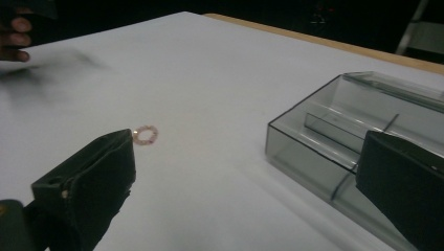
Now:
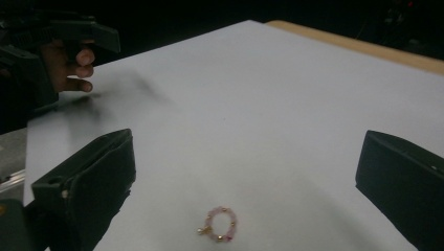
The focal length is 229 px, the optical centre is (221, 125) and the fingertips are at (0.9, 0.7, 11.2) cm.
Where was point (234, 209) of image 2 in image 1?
[156, 126]
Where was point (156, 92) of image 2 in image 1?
[97, 63]
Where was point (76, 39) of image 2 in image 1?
[11, 6]
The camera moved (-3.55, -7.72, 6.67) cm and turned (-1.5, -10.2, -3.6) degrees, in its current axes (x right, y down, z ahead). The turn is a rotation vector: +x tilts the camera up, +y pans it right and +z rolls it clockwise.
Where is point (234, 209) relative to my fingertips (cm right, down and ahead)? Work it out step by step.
In image 1: (156, 126)
Lens distortion: small
With the camera's turn undone = (156, 126) rotated by (1.5, 10.2, 3.6) degrees = (199, 117)
Disparity in y = 117 − 209 = -92 px
Pixels from centre = 117 − 125 = -8 px
Depth = (focal length × move down − pixels from centre × move ahead) / disparity = (229 × (-7.72) − (-8) × 6.67) / (-92) = (-1767.88 − (-53.36)) / (-92) = -1714.52 / (-92) = 18.6 cm
Right of the camera = (x − centre x) × depth / focal length = (234 − 221) × 18.6 / 229 = 1.1 cm
Down from the camera = (y − centre y) × depth / focal length = (209 − 125) × 18.6 / 229 = 6.8 cm
From the fingertips = (right, down, depth) − fingertips = (1.1, 6.8, 18.6) − (0.9, 0.7, 11.2) = (0.2, 6.1, 7.4) cm
Between the fingers? no
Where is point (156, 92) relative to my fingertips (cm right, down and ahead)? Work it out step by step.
In image 1: (97, 63)
Lens distortion: small
With the camera's turn undone = (97, 63) rotated by (1.5, 10.2, 3.6) degrees = (149, 55)
Disparity in y = 55 − 92 = -37 px
Pixels from centre = 55 − 125 = -70 px
Depth = (focal length × move down − pixels from centre × move ahead) / disparity = (229 × (-7.72) − (-70) × 6.67) / (-37) = (-1767.88 − (-466.9)) / (-37) = -1300.98 / (-37) = 35.2 cm
Right of the camera = (x − centre x) × depth / focal length = (156 − 221) × 35.2 / 229 = -10.0 cm
Down from the camera = (y − centre y) × depth / focal length = (92 − 125) × 35.2 / 229 = -5.1 cm
From the fingertips = (right, down, depth) − fingertips = (-10.0, -5.1, 35.2) − (0.9, 0.7, 11.2) = (-10.9, -5.8, 24.0) cm
Between the fingers? no
